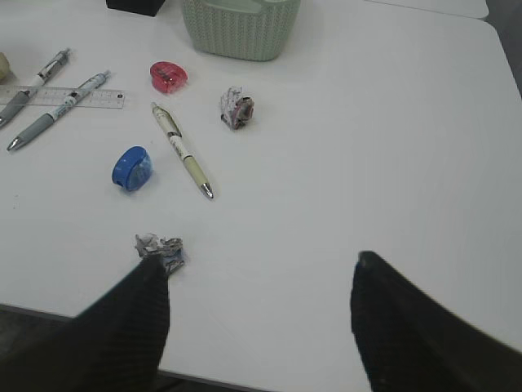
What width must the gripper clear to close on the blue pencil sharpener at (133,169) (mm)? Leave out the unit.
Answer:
39
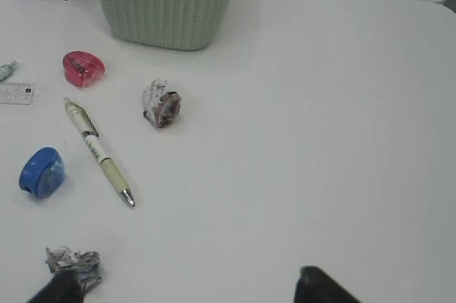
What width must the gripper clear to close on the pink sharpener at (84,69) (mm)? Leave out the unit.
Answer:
39
